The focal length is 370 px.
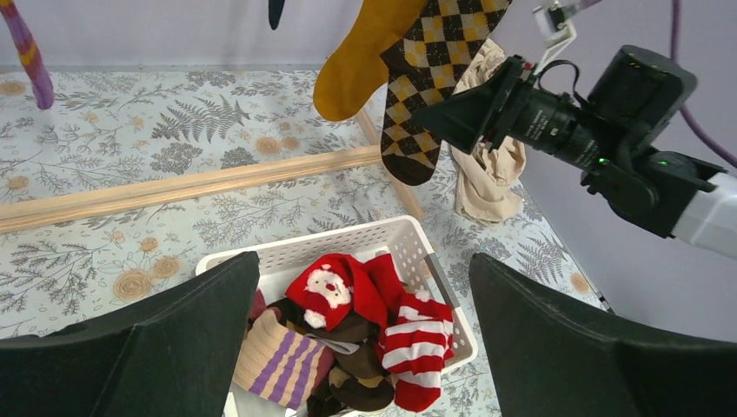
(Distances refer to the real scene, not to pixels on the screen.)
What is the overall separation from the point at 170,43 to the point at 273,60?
0.18 metres

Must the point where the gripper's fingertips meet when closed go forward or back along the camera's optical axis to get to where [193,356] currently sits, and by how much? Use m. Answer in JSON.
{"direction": "back", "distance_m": 0.054}

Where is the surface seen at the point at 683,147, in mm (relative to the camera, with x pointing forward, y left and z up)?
(612, -519, 109)

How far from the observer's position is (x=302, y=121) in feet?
2.21

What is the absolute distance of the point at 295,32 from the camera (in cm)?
70.2

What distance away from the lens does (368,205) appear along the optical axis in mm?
627

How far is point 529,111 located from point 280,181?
1.247 feet

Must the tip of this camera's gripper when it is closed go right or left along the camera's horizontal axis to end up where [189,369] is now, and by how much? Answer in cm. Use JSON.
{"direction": "left", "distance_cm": 4.3}

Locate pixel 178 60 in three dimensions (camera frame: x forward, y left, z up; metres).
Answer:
(0.644, 0.334, 0.265)

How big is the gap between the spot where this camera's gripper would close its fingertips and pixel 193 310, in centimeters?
7.0

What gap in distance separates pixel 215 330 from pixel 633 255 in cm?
81.5

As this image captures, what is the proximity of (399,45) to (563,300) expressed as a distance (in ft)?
1.16

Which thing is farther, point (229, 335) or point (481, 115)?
point (481, 115)

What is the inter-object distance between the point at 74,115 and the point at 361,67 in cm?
42.3

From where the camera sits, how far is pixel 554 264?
70.6 cm

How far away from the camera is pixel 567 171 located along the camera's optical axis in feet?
2.58

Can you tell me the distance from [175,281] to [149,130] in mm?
246

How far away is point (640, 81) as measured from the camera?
11.65 inches

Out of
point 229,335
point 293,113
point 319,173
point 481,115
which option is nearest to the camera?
point 229,335

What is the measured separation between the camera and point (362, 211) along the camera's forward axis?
616 mm

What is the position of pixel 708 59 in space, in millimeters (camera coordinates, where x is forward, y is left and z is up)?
(566, -518, 235)

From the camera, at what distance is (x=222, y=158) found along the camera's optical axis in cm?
57.6

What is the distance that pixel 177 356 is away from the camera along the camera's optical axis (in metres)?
0.09

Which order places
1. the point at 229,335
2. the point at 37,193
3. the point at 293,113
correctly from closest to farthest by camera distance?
the point at 229,335 < the point at 37,193 < the point at 293,113

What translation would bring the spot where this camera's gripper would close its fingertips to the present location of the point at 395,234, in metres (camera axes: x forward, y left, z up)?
(0.414, -0.040, -0.014)

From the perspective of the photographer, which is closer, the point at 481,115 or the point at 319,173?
the point at 481,115

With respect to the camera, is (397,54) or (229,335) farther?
(397,54)
